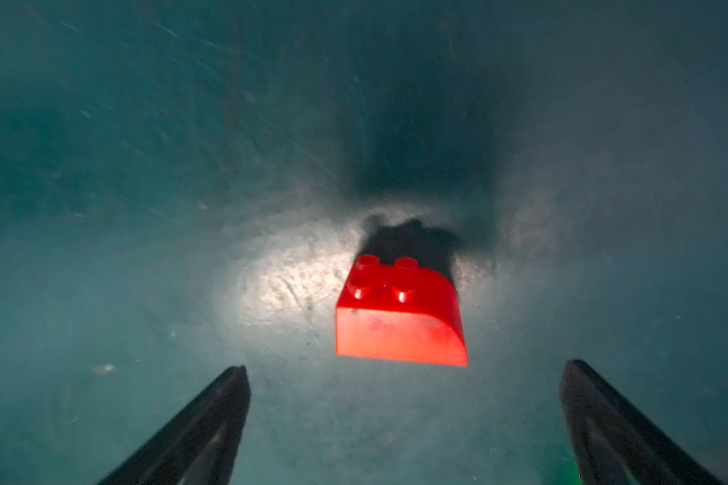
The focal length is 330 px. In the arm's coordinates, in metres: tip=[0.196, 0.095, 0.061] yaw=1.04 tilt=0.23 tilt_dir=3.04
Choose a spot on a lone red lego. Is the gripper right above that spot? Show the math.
Lone red lego: at (399, 318)
Going straight down, the gripper lands at: (393, 336)
Gap right in the picture: about 0.002 m
Gap up in the picture: about 0.007 m
Picture right, in the arm's axes = (cos(yaw), sin(yaw)) = (cos(1.04), sin(1.04)) = (0.506, 0.862)
Picture up, in the arm's axes = (-sin(yaw), cos(yaw)) = (-0.862, 0.506)
Move = gap right * picture right + gap up * picture up = 0.002 * (0.506, 0.862) + 0.007 * (-0.862, 0.506) = (-0.005, 0.005) m
Goal = tip + move = (0.196, 0.095) + (-0.005, 0.005) = (0.191, 0.100) m
Distance to move = sqrt((-0.005)^2 + 0.005^2) = 0.007 m
Lined up (within 0.02 m)? 0.007 < 0.02, so yes
